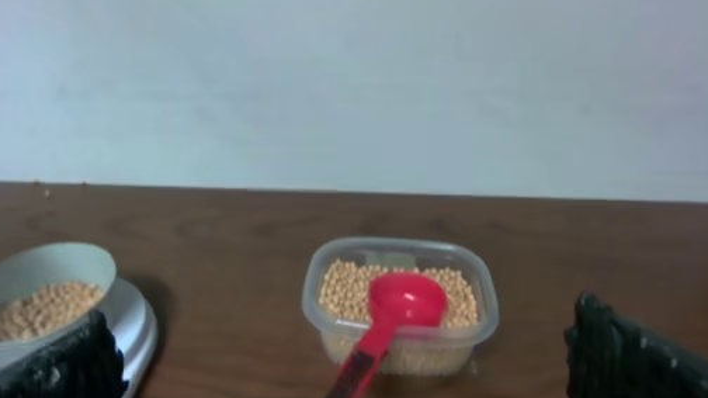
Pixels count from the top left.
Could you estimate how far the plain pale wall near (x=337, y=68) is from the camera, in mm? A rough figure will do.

579 millimetres

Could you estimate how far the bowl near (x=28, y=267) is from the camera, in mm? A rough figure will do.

394 millimetres

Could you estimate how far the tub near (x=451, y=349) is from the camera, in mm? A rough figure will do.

360 millimetres

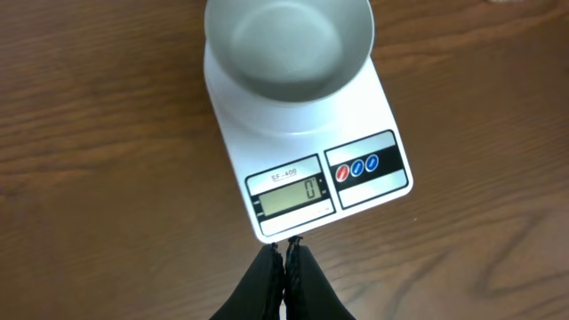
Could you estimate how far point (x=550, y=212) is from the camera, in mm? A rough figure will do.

288 millimetres

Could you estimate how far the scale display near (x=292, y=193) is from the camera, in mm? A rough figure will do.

252 millimetres

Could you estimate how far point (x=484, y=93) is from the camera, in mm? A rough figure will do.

299 millimetres

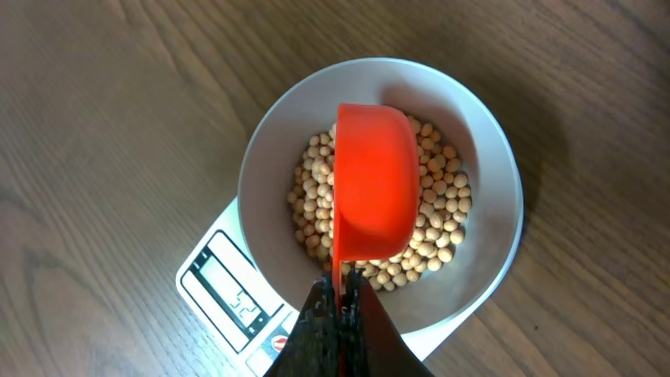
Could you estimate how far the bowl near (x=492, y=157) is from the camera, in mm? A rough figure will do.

140 millimetres

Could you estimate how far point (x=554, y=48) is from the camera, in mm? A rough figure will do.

207 millimetres

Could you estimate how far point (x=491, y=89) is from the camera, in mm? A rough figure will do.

214 millimetres

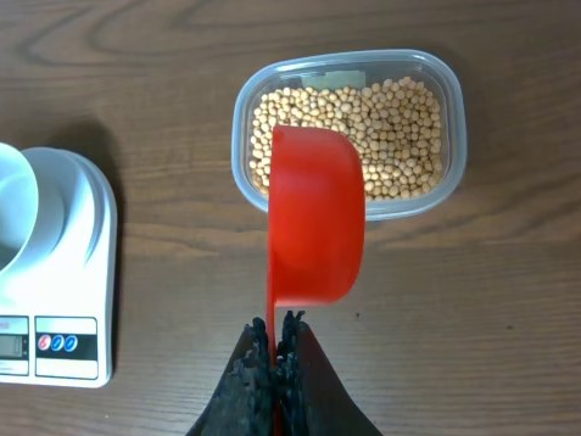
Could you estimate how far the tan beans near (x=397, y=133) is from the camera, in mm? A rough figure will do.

295 millimetres

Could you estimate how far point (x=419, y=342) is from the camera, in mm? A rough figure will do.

313 millimetres

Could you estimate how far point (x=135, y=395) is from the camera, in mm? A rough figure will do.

343 millimetres

